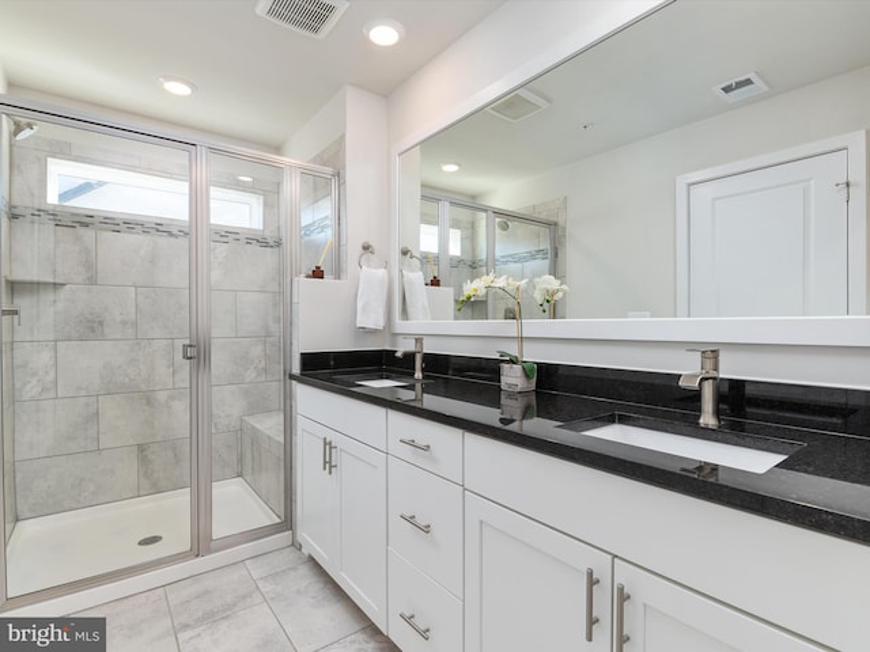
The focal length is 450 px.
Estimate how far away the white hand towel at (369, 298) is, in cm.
235.7
